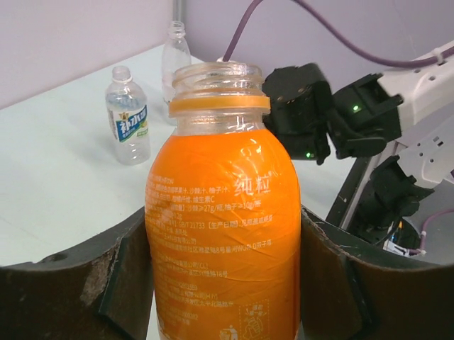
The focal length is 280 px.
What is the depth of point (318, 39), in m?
0.722
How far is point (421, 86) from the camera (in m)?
0.302
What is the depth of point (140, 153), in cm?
55.1
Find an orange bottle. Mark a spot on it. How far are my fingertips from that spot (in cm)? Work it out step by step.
Where the fingertips would meet: at (225, 205), depth ≈ 14.9 cm
Orange bottle: at (223, 195), depth ≈ 9.3 cm
Forward = object depth − fingertip depth = 9.3 − 14.9 = -5.6 cm
Right of the fingertips ≈ 0.0 cm
Down from the fingertips ≈ -1.0 cm
Straight-line distance = √(forward² + right² + down²) = √((-5.6)² + 0.0² + (-1.0)²) = 5.7 cm
